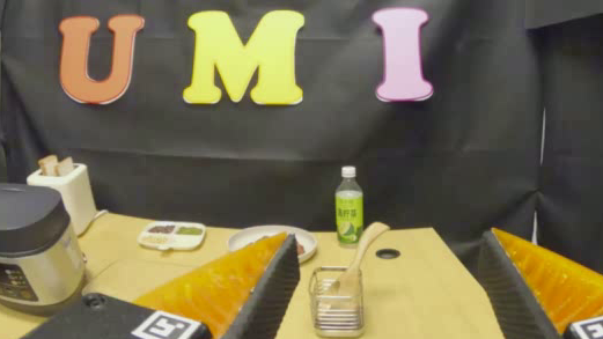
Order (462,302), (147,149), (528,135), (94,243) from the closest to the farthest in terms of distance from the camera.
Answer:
1. (462,302)
2. (94,243)
3. (528,135)
4. (147,149)

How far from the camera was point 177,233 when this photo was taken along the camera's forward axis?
2.999 feet

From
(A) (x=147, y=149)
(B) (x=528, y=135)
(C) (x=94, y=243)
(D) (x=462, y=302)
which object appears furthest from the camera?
(A) (x=147, y=149)

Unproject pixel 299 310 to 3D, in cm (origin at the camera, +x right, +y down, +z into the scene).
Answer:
(-1.6, 28.4, 61.5)

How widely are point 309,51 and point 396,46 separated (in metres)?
0.25

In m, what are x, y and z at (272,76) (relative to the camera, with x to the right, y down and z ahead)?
(-0.088, -0.296, 1.034)

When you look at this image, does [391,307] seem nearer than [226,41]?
Yes

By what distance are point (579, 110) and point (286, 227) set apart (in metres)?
0.85

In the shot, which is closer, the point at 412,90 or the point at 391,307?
the point at 391,307

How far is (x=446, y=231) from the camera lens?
1.08m

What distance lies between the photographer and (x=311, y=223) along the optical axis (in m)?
1.10

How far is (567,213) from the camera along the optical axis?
86.1 cm

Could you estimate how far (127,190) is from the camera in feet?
3.58

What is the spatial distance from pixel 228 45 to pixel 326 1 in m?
0.33

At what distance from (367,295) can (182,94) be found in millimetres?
796

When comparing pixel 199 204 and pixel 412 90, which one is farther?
pixel 199 204

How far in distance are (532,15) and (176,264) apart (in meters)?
1.23

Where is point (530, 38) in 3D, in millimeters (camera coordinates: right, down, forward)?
(682, -425, 886)

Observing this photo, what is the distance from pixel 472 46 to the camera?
0.94 m

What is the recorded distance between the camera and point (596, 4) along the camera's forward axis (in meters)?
0.61

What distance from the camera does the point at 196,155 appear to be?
1.08m

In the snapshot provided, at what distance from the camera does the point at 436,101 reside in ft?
3.24

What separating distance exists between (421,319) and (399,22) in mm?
862
